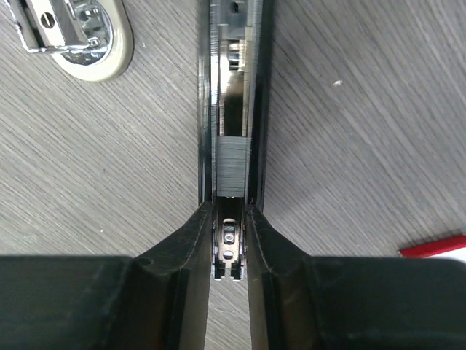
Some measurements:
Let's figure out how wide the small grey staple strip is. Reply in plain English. Maybe 0.013 m.
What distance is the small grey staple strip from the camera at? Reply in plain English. I'd estimate 0.128 m.
